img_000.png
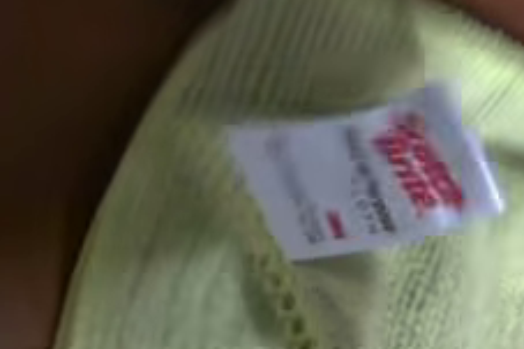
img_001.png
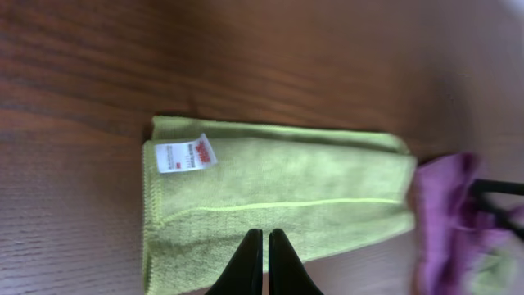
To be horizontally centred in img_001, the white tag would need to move right.
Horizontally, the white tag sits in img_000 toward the right.
